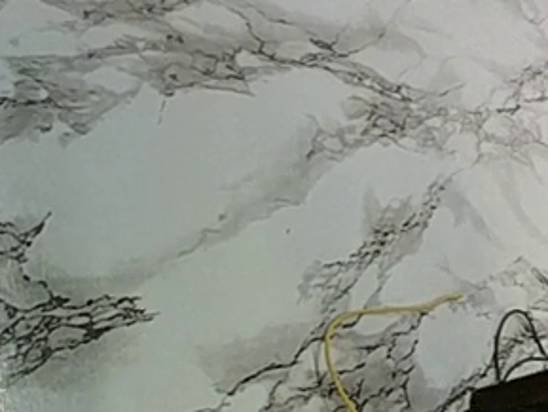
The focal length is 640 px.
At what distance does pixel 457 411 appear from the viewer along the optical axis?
0.32m

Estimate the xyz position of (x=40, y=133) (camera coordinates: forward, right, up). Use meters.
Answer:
(0.248, -0.094, 0.030)

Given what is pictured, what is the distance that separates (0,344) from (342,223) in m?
0.17

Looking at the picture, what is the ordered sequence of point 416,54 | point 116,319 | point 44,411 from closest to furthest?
point 44,411 < point 116,319 < point 416,54

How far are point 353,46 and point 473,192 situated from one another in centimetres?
11.1

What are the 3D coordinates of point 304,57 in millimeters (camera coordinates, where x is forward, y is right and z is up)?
(334, 17, 78)

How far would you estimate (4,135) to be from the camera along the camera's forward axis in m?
0.24

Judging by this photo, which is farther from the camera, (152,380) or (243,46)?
(243,46)

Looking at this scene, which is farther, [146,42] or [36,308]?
[146,42]

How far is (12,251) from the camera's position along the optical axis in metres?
0.23

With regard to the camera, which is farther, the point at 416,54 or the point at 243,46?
the point at 416,54

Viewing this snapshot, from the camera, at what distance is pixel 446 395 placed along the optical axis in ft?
1.05

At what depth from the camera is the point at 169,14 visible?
298 millimetres

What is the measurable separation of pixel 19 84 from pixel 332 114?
0.520 feet

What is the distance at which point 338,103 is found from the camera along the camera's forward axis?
0.34 metres

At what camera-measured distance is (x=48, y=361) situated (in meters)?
0.22

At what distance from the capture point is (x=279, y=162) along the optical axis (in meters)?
0.31

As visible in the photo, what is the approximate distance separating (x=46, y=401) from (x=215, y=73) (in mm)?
169

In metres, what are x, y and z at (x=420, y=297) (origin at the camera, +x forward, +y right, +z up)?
(0.328, 0.077, -0.047)

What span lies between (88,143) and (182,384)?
0.350 ft

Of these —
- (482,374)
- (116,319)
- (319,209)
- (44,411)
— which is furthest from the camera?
(482,374)

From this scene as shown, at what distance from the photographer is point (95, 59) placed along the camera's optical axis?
27.1cm

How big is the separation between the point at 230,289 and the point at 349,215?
7.9cm
